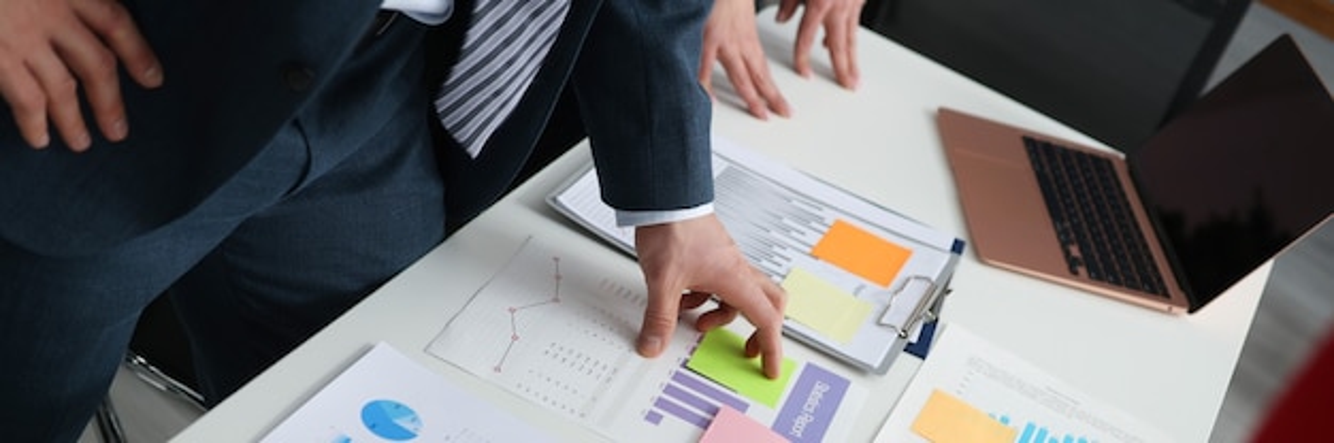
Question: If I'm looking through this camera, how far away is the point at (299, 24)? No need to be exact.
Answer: 1.0 m

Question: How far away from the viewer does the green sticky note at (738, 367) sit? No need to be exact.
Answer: 1.2 m

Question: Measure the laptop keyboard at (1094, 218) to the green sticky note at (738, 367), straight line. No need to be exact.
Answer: 0.4 m

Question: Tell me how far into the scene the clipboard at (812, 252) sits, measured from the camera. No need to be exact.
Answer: 1.4 m

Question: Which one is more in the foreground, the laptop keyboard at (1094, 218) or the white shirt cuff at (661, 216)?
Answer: The white shirt cuff

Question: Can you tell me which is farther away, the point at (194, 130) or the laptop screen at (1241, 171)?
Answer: The laptop screen at (1241, 171)

